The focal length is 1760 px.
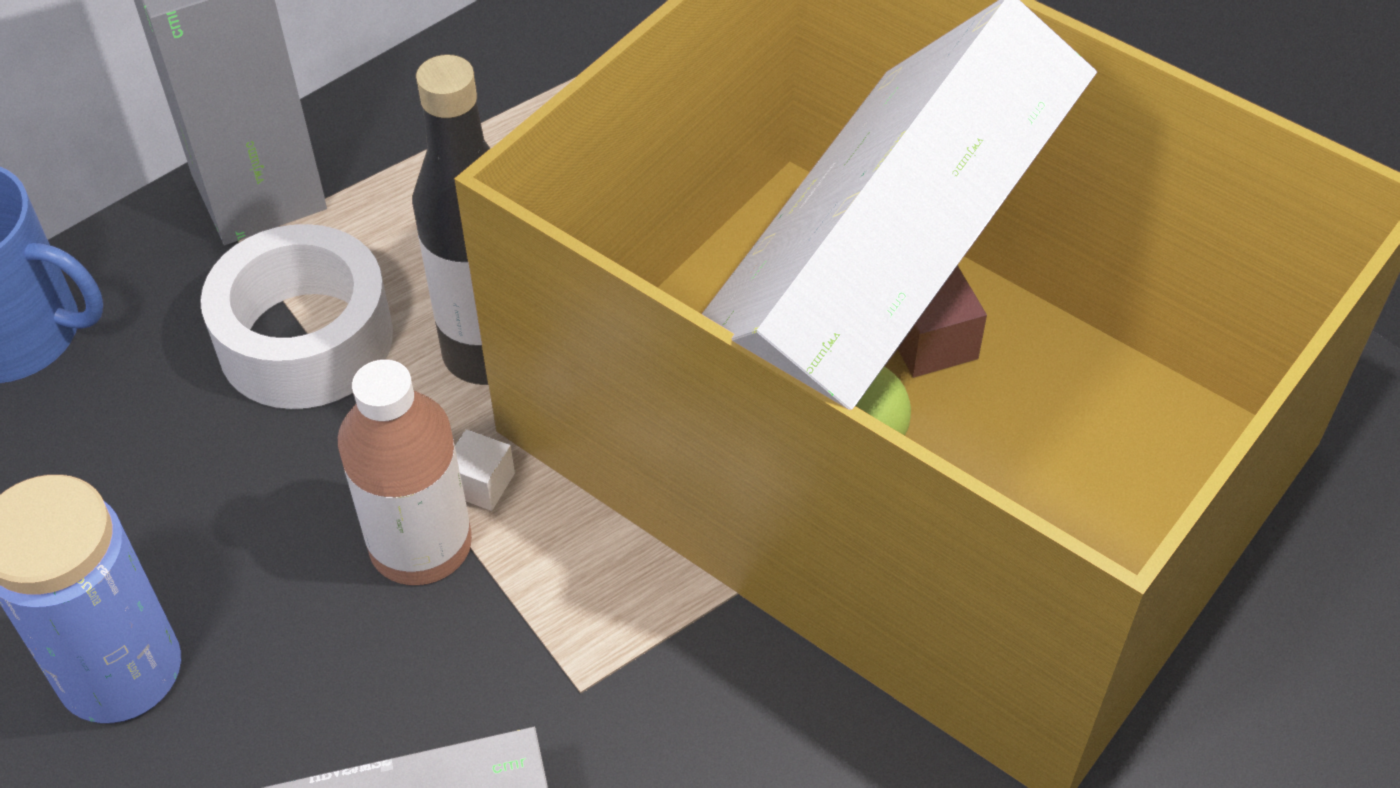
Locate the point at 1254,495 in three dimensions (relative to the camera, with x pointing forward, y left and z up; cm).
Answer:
(91.8, -28.8, -5.3)

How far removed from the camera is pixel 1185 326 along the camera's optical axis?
1068 millimetres

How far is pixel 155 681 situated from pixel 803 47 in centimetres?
54.9

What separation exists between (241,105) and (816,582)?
1.544ft

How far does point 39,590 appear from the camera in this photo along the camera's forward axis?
0.852 metres

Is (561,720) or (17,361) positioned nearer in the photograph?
(561,720)

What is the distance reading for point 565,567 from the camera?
3.345ft

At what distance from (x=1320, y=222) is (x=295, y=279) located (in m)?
0.622

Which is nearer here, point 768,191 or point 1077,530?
point 1077,530

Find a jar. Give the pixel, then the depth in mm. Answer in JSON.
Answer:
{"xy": [83, 600], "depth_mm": 866}

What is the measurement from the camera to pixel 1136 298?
3.542 feet

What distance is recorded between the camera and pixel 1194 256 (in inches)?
40.35

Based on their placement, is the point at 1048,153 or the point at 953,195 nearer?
the point at 953,195

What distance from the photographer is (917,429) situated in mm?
1074

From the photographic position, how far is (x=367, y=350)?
3.559ft

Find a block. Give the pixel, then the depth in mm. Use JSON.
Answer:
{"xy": [483, 468], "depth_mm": 1026}

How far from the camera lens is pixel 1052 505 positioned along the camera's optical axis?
1.040 metres

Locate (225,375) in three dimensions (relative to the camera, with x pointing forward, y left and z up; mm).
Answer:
(1105, 297, 12)

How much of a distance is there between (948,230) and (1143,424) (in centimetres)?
30.2
